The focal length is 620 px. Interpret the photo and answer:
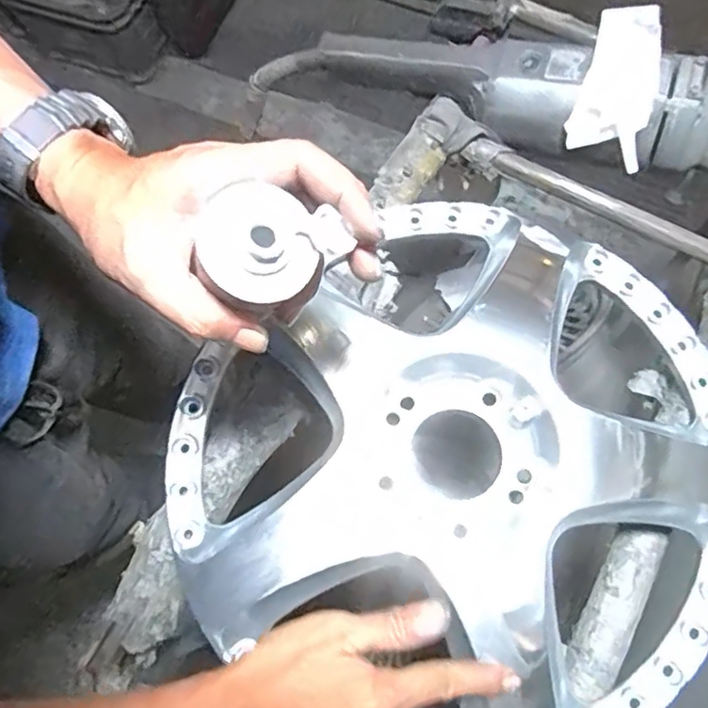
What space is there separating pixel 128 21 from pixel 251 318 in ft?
4.549

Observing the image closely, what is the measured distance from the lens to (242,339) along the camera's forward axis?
12.51 inches

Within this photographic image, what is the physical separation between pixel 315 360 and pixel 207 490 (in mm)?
136

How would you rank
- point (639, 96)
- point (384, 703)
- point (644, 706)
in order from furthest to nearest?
point (639, 96), point (644, 706), point (384, 703)

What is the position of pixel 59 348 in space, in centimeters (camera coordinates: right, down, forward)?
(-27.6, -0.4, 60.1)

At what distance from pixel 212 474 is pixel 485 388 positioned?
0.228 metres

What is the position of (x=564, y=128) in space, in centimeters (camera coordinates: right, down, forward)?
(18.9, -20.1, 55.9)

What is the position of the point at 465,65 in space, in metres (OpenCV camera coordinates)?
(0.101, -0.260, 0.570)

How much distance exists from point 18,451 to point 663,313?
55.5 centimetres

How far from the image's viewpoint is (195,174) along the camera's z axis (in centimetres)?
30.3

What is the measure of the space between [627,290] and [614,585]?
238 mm

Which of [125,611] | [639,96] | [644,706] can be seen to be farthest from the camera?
[639,96]

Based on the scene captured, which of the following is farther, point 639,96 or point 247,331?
point 639,96

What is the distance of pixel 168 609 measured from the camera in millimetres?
479

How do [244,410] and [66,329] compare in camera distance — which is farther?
[66,329]

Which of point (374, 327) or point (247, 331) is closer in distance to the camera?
point (247, 331)

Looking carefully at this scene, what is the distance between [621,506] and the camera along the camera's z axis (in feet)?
1.417

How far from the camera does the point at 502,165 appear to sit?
0.596 metres

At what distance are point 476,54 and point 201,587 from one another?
1.663 ft

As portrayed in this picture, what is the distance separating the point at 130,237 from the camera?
30.3 cm

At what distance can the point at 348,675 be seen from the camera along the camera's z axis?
0.351m

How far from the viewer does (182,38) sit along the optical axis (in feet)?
4.686

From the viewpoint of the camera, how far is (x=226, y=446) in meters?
0.508
